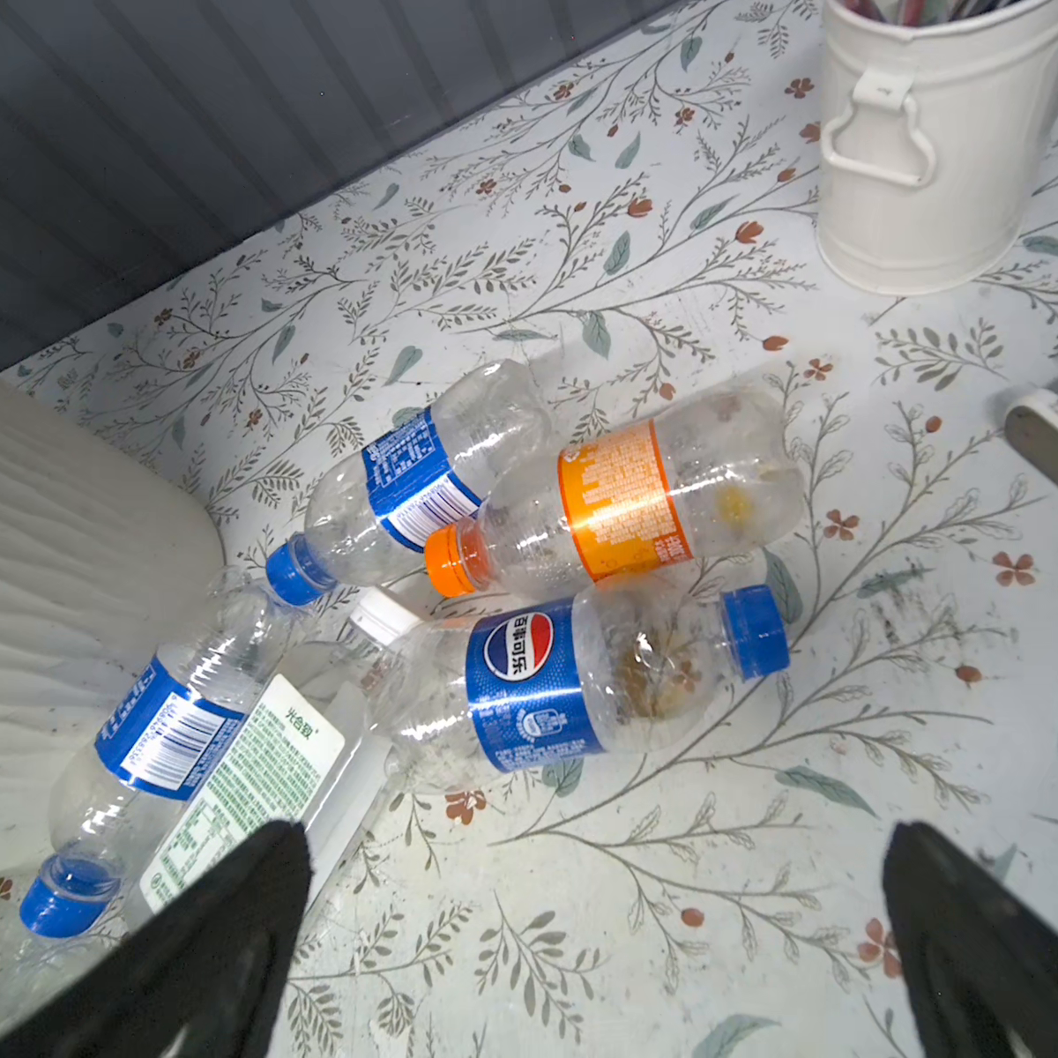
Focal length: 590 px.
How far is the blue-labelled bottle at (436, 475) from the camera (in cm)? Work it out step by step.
Actual span ≈ 15.5 cm
Edges: (275, 587), (544, 402)
Span in pixels = √((544 - 275)² + (587 - 402)²) = 326 px
Depth = focal length · actual span / span in pixels = 590 · 15.5 / 326 = 28.1 cm
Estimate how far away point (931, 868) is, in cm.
8.3
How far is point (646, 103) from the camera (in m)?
0.401
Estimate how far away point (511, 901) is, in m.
0.234
